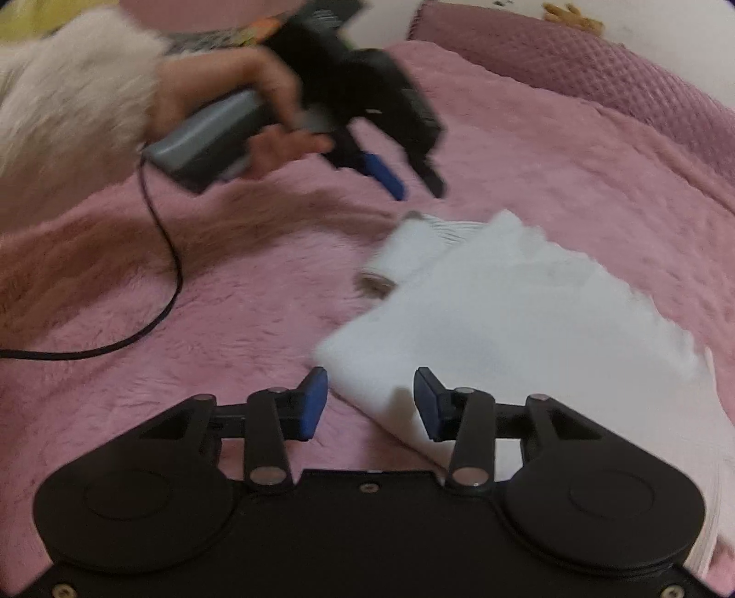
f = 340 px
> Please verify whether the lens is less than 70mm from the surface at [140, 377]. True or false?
False
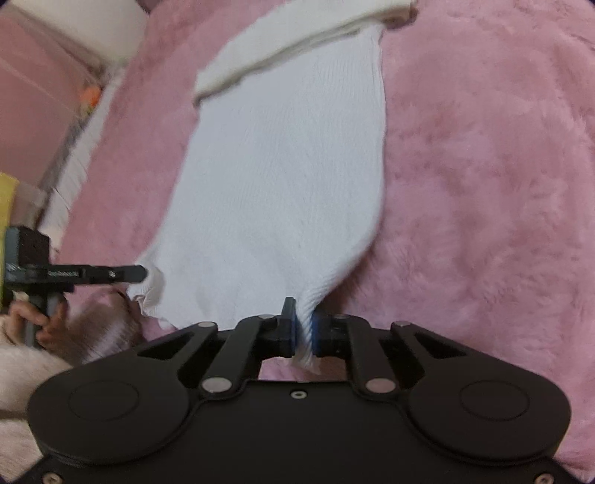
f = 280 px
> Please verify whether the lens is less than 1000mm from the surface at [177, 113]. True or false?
True
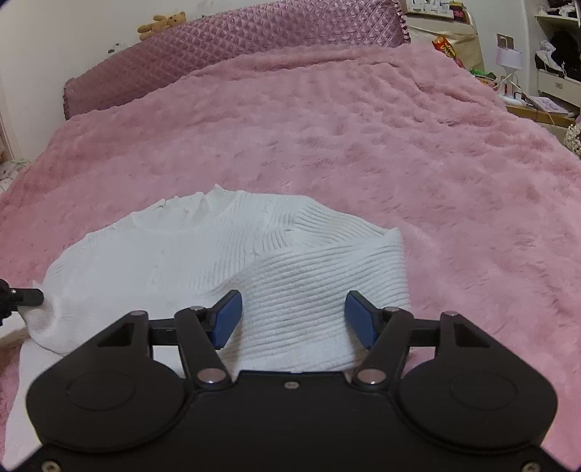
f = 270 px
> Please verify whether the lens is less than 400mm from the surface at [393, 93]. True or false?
False
